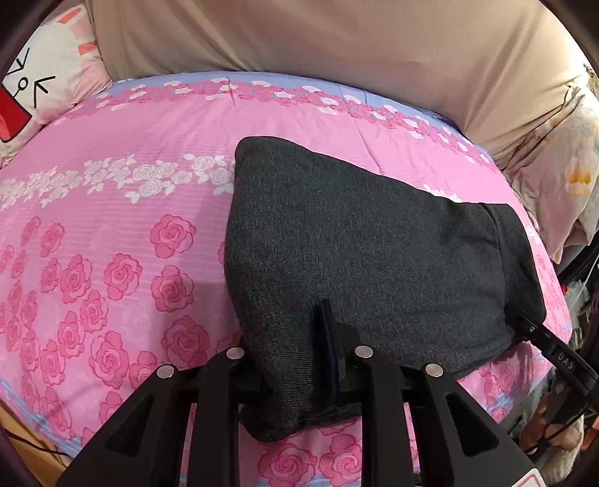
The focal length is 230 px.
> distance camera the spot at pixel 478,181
That's 36.8 cm.
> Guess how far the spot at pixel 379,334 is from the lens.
About 12.1 cm.
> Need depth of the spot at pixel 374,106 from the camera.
It's 42.4 cm away.
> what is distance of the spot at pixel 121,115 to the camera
25.2 cm, roughly.
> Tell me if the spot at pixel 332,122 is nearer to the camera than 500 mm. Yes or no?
Yes.
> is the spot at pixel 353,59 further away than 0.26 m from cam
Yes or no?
Yes.
